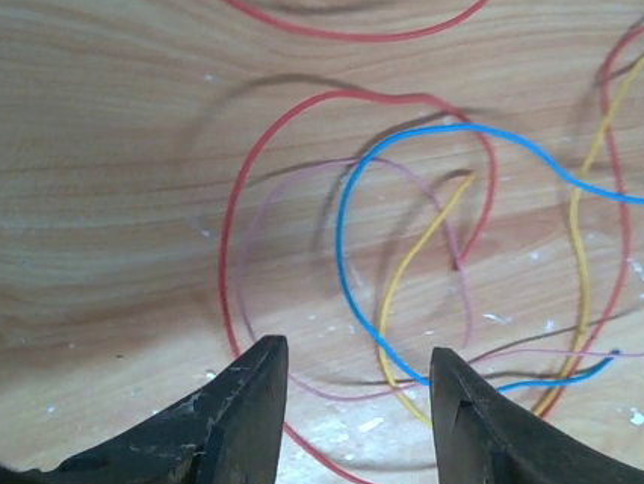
<question>I want to know how far the surface at column 112, row 217 is from the camera. In mm, please. Just the number.</question>
<answer>163</answer>
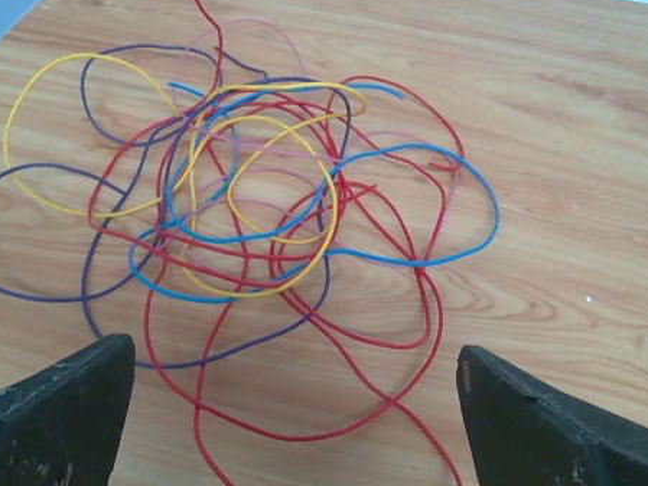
<question>I want to know how far the surface at column 397, row 336 is from the camera. In mm, please. Just the number.</question>
<answer>244</answer>
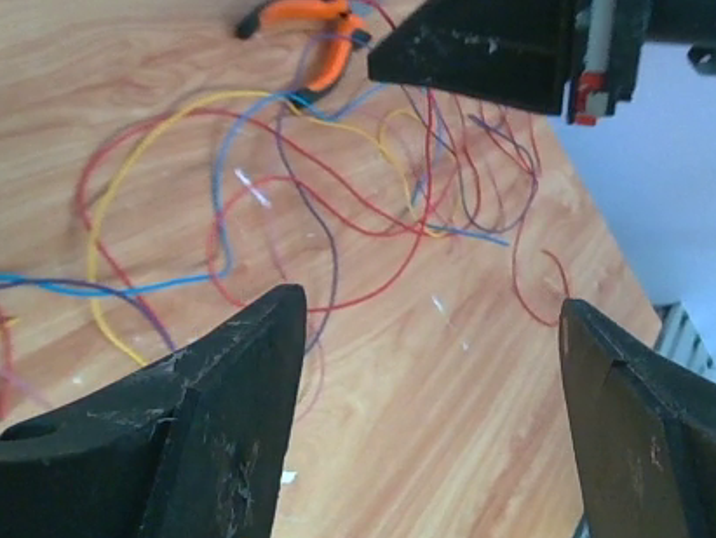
<question>I want to know how far the surface at column 629, row 155 is from the camera. In mm, please. Just the number.</question>
<answer>685</answer>
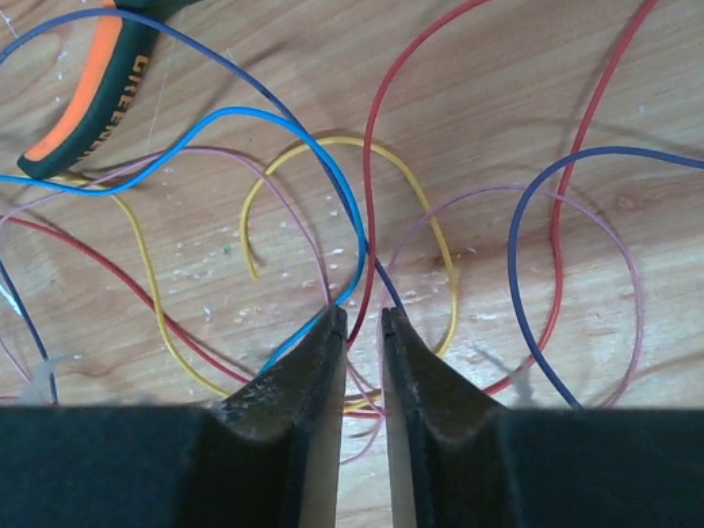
<question>I want to know how far the surface at column 475, row 133 is from the camera. In mm, please. Just the number.</question>
<answer>143</answer>
